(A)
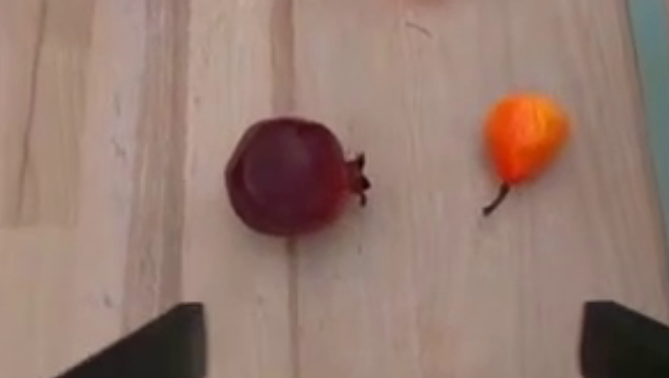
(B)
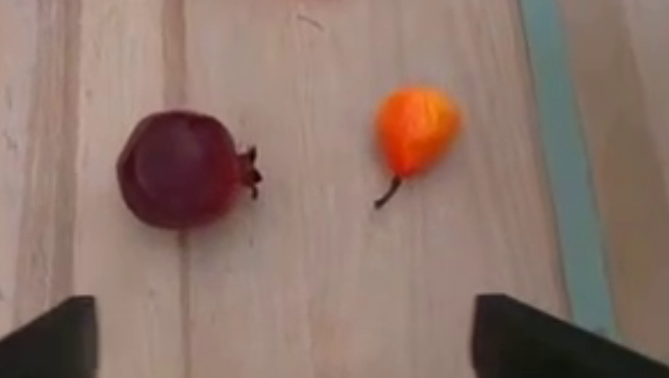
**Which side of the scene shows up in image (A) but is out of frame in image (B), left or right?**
left

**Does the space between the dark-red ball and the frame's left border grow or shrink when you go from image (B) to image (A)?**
grow

